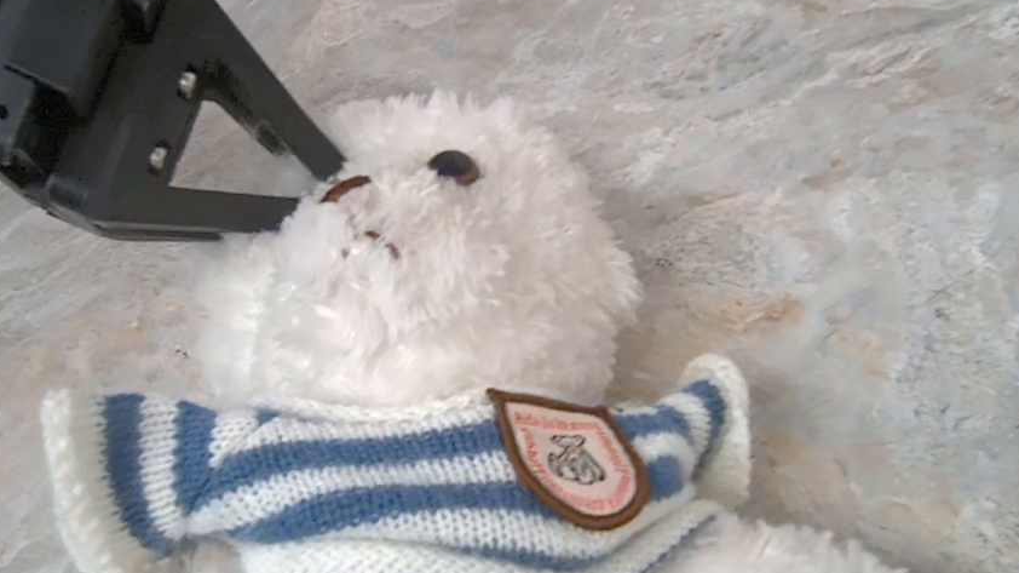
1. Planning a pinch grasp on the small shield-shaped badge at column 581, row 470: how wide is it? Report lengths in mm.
About 33 millimeters.
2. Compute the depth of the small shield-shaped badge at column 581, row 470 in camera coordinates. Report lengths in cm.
17.7 centimeters, roughly.
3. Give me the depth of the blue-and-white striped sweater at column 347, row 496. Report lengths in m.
Looks like 0.172 meters.
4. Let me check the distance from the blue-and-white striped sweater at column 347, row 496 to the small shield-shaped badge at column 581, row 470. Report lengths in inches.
I'd say 2.0 inches.
